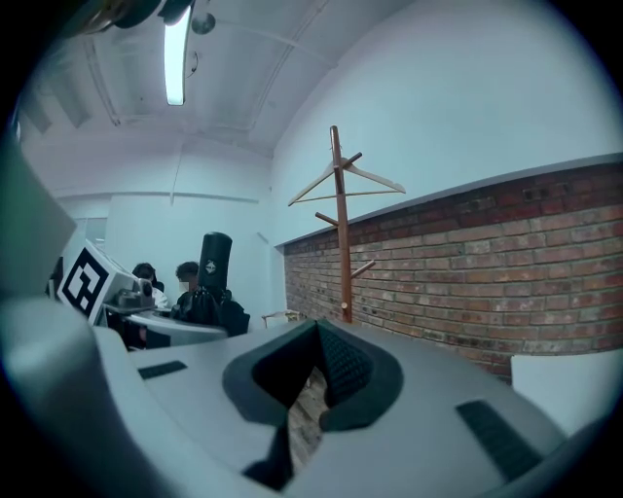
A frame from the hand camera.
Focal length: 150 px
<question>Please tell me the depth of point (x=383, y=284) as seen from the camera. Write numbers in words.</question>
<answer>Eighty centimetres.</answer>
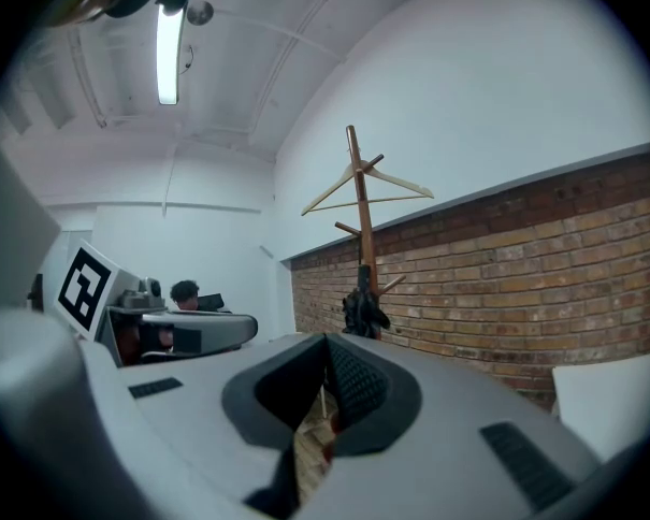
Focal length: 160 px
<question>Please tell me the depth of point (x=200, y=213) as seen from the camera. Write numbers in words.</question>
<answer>One hundred sixty-eight centimetres.</answer>
